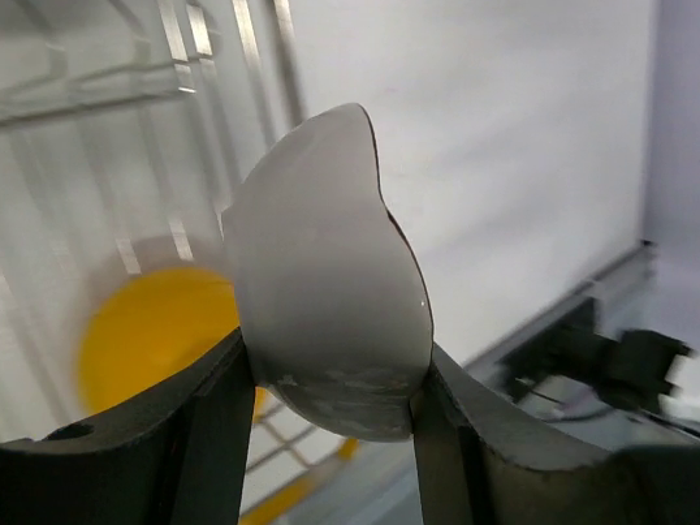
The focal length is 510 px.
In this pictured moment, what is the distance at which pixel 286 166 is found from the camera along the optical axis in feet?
0.409

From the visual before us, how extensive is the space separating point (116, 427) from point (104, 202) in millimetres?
241

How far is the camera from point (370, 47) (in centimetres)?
38.0

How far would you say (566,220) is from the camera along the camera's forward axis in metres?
0.612

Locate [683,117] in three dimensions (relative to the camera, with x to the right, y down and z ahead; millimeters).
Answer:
(463, -200, 699)

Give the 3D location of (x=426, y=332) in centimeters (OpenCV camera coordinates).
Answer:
(1.7, 1.6, 11.3)

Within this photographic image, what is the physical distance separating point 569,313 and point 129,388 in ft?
1.804

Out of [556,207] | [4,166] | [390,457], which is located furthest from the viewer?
[556,207]

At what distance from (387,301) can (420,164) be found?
0.343m

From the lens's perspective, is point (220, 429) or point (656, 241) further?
point (656, 241)

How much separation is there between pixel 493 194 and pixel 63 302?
0.389 m

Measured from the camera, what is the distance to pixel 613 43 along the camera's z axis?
59.9 cm

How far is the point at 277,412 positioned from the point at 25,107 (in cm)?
25.7

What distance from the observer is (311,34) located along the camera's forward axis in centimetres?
34.8

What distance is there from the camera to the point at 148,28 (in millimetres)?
284

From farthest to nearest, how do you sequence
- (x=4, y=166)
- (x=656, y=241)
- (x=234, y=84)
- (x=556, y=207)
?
(x=656, y=241), (x=556, y=207), (x=234, y=84), (x=4, y=166)

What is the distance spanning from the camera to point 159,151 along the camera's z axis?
300mm

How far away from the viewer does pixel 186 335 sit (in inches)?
9.84

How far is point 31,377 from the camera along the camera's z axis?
279 millimetres

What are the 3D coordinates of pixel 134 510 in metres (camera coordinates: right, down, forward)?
(-0.027, 0.031, 0.063)

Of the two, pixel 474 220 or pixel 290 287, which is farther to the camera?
pixel 474 220

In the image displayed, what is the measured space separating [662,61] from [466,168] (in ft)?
1.414

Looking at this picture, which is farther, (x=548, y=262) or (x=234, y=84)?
(x=548, y=262)
